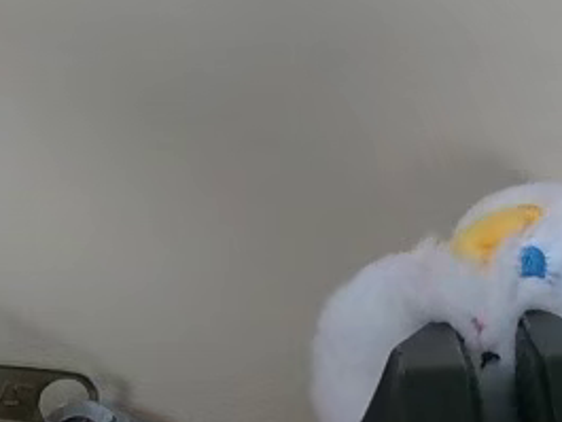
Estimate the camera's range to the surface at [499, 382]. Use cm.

8.4 centimetres from the camera.

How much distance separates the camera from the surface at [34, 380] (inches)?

About 5.1 inches.

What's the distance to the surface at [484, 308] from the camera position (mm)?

That's 90 millimetres.

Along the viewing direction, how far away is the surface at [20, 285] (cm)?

That's 13.8 centimetres.

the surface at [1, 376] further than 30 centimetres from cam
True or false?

False

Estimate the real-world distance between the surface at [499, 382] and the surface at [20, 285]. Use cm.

roughly 8.3 centimetres

